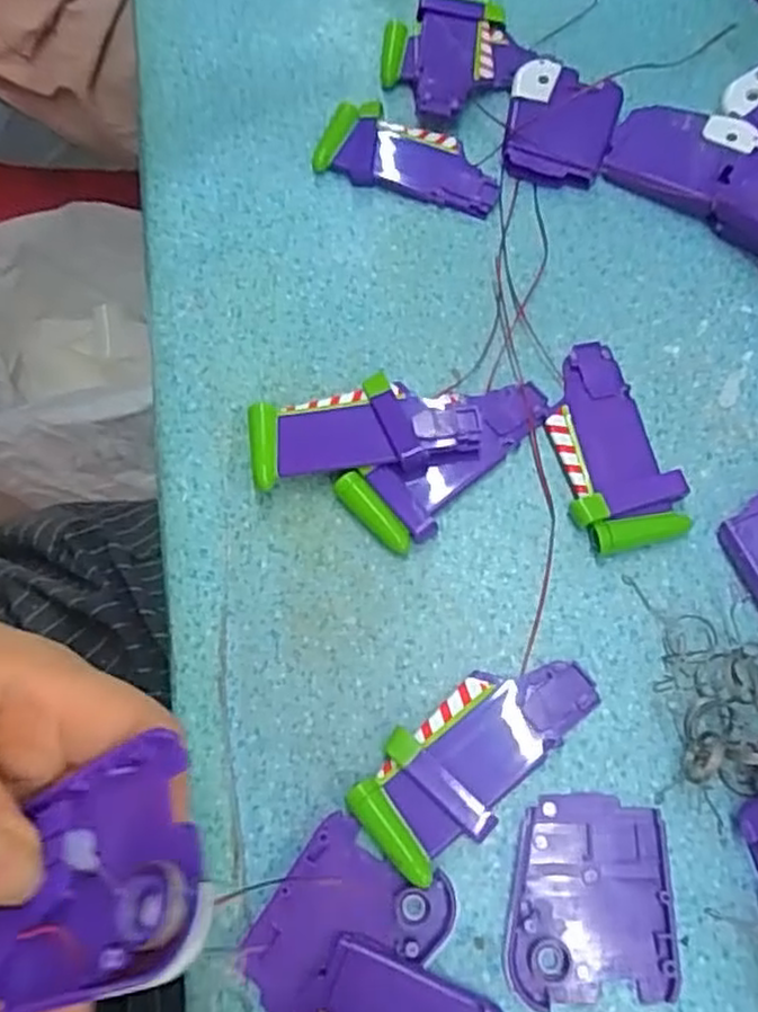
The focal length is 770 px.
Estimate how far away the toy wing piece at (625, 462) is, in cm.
30.8
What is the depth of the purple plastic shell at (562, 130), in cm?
36.8
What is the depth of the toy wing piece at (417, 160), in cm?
37.0
